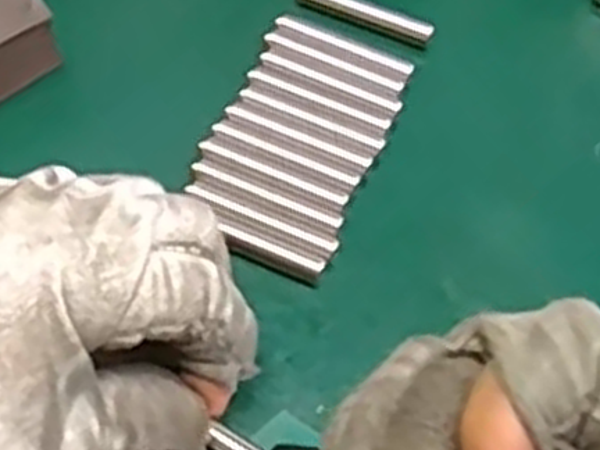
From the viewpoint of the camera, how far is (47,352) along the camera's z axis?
23.9 centimetres

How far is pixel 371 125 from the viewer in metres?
0.336

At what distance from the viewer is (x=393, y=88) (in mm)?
346

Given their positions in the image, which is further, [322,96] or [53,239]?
[322,96]

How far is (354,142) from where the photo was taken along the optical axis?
332mm

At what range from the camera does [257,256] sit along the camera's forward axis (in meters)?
0.309

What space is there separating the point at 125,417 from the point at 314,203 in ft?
0.296

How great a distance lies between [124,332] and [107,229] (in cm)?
2.5

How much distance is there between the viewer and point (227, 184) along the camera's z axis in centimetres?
32.5

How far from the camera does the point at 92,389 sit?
0.832 feet

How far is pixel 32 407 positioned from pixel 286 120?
13.2 cm

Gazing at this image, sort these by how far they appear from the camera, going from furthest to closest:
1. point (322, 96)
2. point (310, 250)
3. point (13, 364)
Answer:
point (322, 96), point (310, 250), point (13, 364)

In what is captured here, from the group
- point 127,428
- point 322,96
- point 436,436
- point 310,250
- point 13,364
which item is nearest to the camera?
point 436,436

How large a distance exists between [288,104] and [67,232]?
111 mm

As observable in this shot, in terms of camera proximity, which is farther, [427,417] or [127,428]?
[127,428]

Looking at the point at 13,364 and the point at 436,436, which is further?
the point at 13,364

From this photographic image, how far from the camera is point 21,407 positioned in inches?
9.48

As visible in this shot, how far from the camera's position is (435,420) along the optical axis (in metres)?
0.188

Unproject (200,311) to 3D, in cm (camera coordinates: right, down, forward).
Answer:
(-2.3, 2.1, 26.0)

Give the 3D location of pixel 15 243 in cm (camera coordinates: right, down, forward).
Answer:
(-6.3, 0.4, 24.5)

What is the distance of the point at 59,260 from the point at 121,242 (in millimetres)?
18

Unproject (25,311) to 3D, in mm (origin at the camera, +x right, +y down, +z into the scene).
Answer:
(-58, 19, 237)
